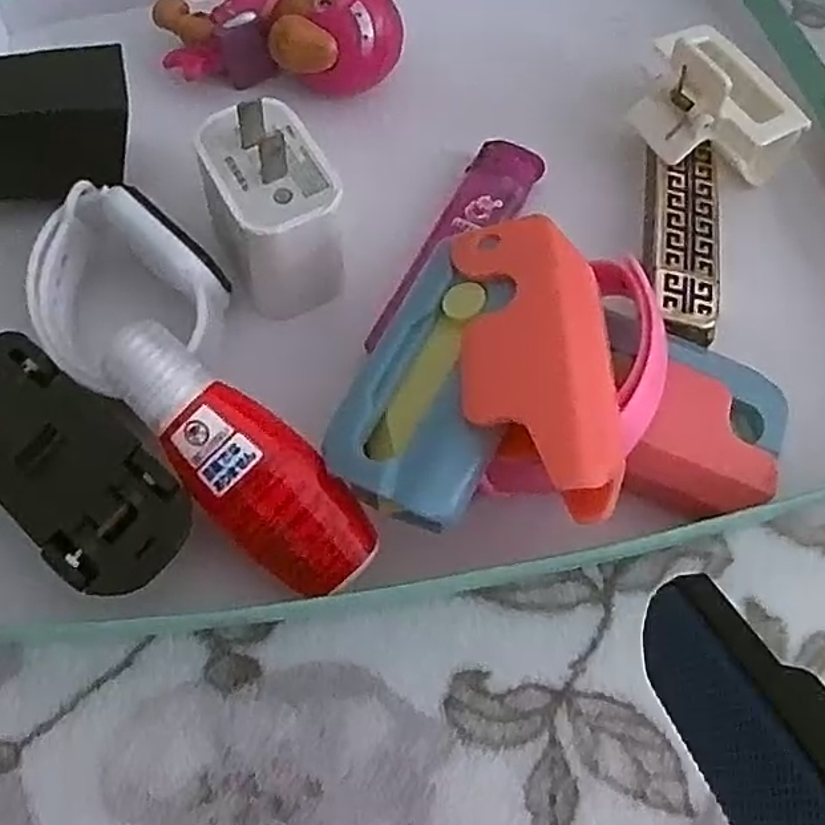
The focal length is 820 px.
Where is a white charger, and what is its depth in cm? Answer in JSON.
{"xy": [271, 213], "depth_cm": 18.9}
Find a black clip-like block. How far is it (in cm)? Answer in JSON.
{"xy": [59, 464], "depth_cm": 18.1}
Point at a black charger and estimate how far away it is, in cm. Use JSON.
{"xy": [33, 125], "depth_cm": 20.9}
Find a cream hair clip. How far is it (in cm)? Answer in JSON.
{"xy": [716, 106], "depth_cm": 20.8}
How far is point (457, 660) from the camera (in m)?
0.181
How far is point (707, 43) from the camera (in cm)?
23.1
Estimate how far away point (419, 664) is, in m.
0.181
